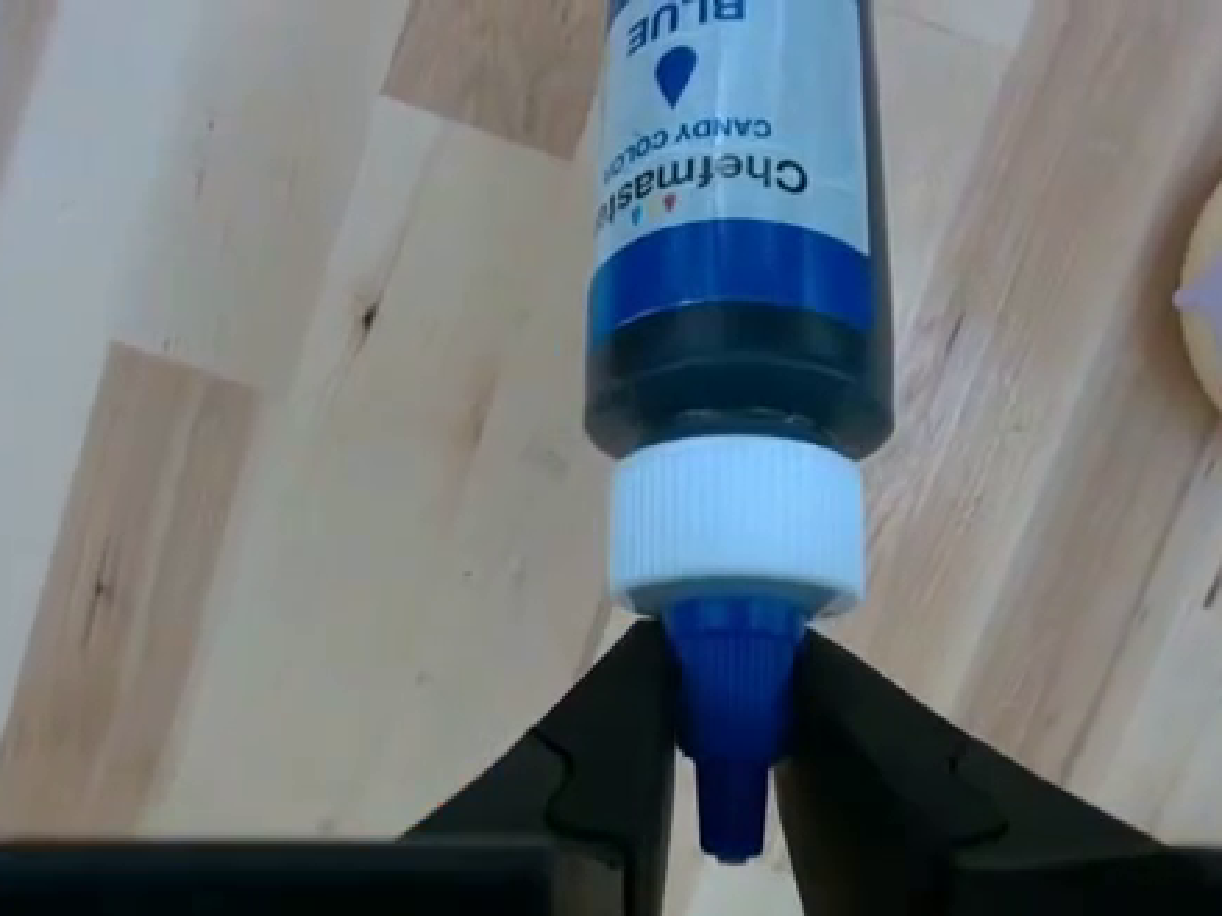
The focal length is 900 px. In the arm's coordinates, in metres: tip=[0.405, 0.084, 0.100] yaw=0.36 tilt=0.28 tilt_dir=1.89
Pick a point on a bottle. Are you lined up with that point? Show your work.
Bottle: pixel (739, 293)
Spot straight below the gripper: (724, 660)
Error right in the picture ≈ 0.000 m
Error up in the picture ≈ 0.042 m
Picture right, in the arm's axes = (cos(yaw), sin(yaw)) = (cos(0.36), sin(0.36)) = (0.936, 0.352)
Picture up, in the arm's axes = (-sin(yaw), cos(yaw)) = (-0.352, 0.936)
Move = error right · picture right + error up · picture up = 0.000 · (0.936, 0.352) + 0.042 · (-0.352, 0.936) = (-0.015, 0.039) m
Target = tip + move = (0.405, 0.084) + (-0.015, 0.039) = (0.390, 0.123) m
Distance to move = √((-0.015)² + 0.039²) = 0.042 m
Lined up (within 0.02 m)? 0.042 ≥ 0.02, so no
